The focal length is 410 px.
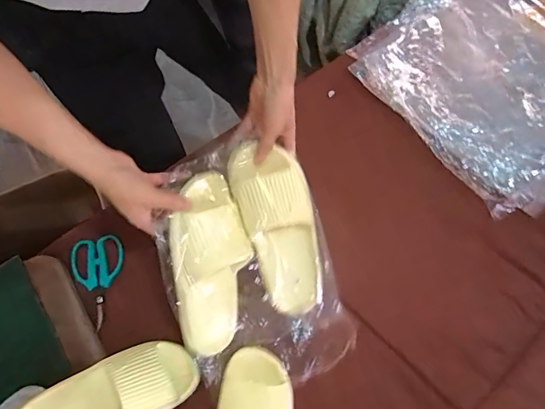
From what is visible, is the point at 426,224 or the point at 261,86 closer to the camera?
the point at 261,86

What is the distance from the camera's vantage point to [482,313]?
2.100 ft

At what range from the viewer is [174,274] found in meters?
0.547

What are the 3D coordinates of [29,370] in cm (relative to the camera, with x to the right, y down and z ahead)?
(-37.8, 25.7, 64.3)

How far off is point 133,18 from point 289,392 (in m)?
0.536

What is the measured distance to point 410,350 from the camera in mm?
702

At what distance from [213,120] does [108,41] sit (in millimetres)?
923

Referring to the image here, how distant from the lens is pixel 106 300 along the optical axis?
2.210 ft

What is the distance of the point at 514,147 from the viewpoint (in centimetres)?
69.0

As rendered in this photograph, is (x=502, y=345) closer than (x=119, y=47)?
No

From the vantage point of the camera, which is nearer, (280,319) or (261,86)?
(261,86)

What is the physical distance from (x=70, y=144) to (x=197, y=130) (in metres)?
1.000

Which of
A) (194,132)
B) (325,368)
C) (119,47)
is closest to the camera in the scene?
(119,47)

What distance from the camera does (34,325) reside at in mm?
677

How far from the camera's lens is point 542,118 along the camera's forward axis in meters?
0.640

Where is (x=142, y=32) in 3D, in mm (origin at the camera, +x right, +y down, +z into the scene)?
(-166, -219, 528)

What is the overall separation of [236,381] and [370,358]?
20.0cm

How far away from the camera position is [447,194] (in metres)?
0.691

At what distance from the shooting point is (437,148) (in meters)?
0.696

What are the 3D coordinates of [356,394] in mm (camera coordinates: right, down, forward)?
(122, 275, 601)

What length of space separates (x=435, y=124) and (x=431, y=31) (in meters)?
0.184

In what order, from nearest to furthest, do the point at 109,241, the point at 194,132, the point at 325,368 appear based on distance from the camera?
the point at 325,368 → the point at 109,241 → the point at 194,132

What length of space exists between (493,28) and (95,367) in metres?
0.889
